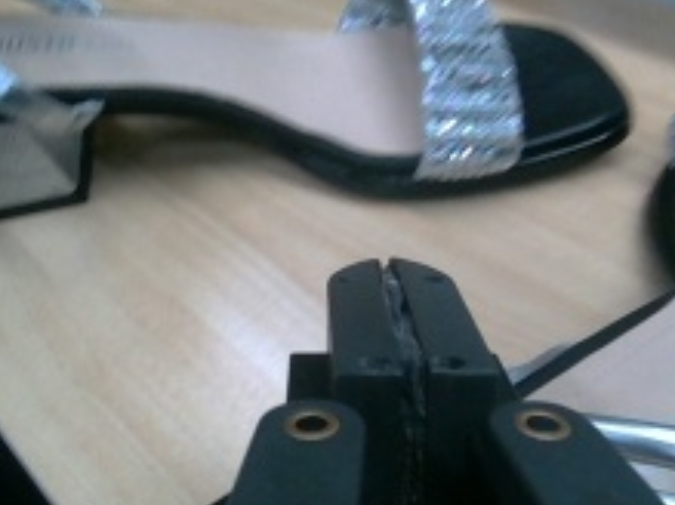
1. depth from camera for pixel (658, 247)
7.9 inches.
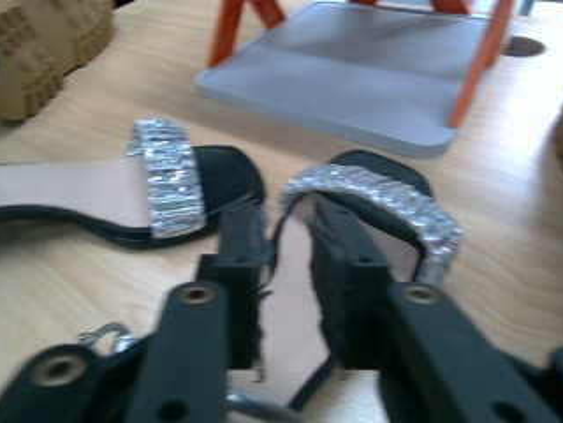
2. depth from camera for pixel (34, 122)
14.0 inches.
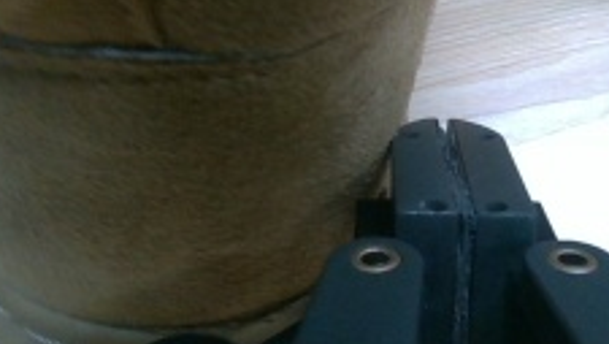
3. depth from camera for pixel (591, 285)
2.6 inches.
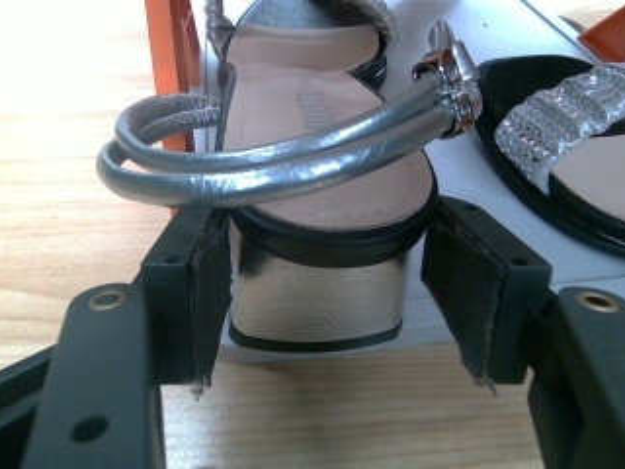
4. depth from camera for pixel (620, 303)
2.8 inches.
